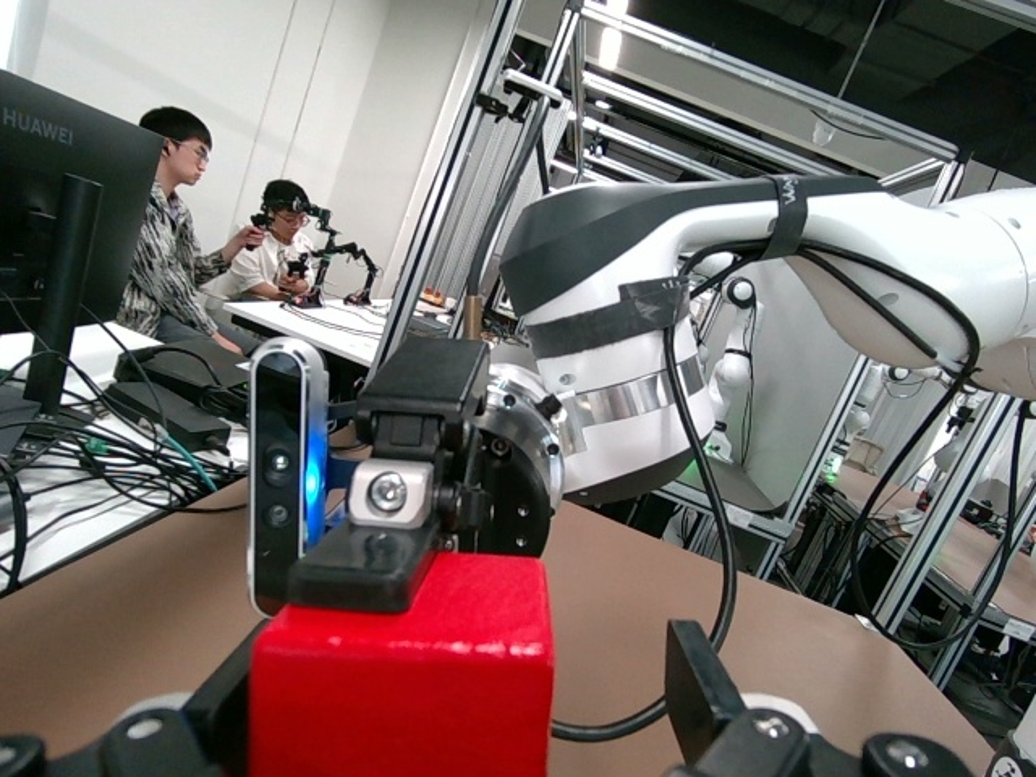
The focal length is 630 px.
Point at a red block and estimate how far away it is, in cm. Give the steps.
Position in the image: (437, 688)
Edge pixels: (253, 665), (552, 665)
Apparent size = 552 - 253 = 299 px
Actual size: about 5.2 cm
Depth = focal length * actual size / apparent size = 630 * 5.2 / 299 = 11.0 cm
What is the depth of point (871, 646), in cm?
122.5
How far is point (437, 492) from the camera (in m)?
0.148
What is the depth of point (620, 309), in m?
0.367
